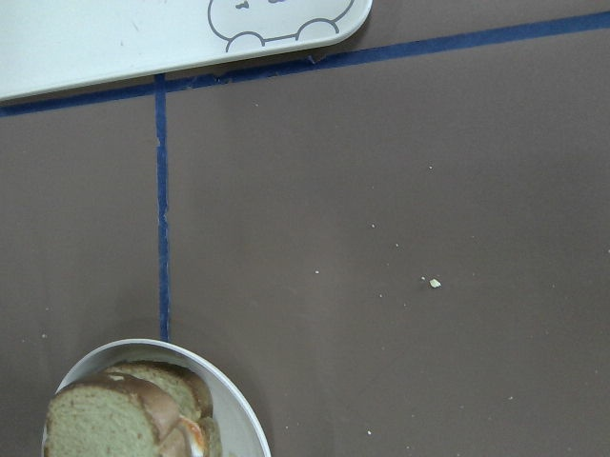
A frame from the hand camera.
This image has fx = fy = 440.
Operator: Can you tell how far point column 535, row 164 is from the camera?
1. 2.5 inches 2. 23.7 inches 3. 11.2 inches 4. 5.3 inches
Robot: 3
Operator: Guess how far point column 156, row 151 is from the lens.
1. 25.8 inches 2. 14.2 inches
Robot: 2
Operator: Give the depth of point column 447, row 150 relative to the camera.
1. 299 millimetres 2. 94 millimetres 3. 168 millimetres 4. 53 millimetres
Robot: 1
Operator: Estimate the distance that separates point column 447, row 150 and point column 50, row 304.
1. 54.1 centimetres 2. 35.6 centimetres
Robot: 2
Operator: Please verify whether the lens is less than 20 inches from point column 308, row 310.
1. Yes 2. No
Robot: 1
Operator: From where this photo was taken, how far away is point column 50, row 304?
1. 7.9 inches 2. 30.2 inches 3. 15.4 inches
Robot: 3
